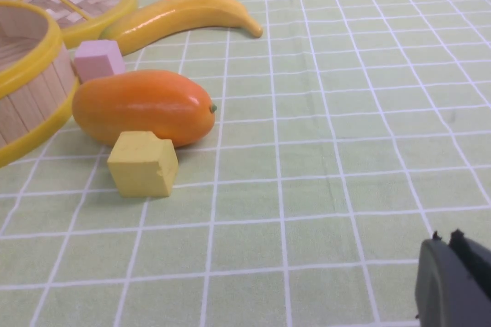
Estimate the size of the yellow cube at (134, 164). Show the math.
Real size ≈ 5.3 cm
Edge pixels: (107, 164), (177, 164)
Size in pixels = 177 - 107 = 70 px
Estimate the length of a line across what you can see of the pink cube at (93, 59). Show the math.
Real size ≈ 4.6 cm
Edge pixels: (74, 64), (120, 53)
Size in pixels = √((120 - 74)² + (64 - 53)²) = 47 px
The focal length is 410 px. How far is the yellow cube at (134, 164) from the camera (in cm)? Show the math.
Depth = focal length · real size / size in pixels = 410 · 5.3 / 70 = 31.0 cm
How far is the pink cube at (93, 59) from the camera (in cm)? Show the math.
Depth = focal length · real size / size in pixels = 410 · 4.6 / 47 = 40.1 cm
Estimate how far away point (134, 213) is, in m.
0.31
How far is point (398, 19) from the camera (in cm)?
51.4
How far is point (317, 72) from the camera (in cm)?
43.6
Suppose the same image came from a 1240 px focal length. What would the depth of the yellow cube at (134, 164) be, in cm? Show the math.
Depth = focal length · real size / size in pixels = 1240 · 5.3 / 70 = 93.9 cm
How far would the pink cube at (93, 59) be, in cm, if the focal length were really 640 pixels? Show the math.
Depth = focal length · real size / size in pixels = 640 · 4.6 / 47 = 62.6 cm
